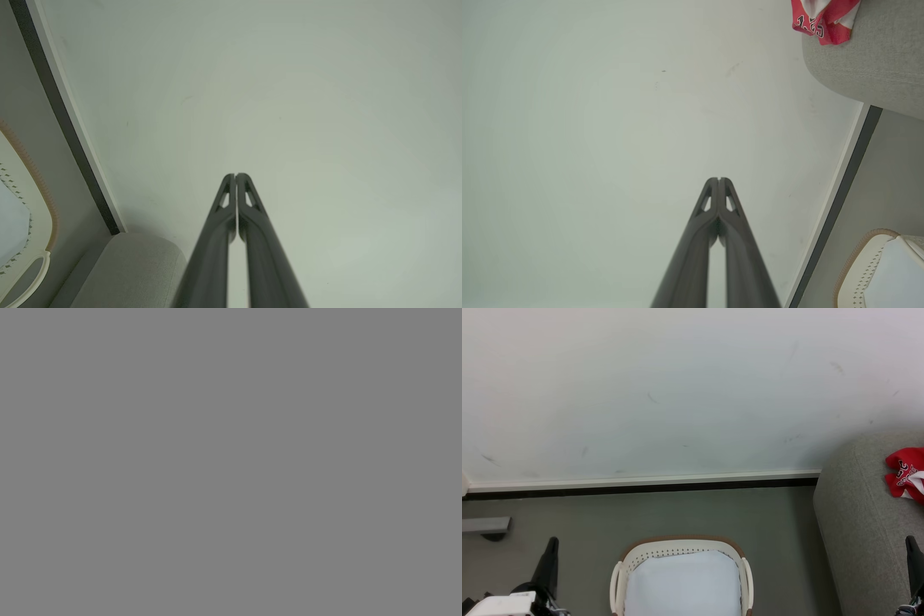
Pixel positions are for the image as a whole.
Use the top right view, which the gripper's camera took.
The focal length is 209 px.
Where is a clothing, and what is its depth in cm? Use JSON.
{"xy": [824, 17], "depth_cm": 22.0}
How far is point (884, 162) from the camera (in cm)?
56.0
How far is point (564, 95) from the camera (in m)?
0.508
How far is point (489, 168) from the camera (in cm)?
57.0
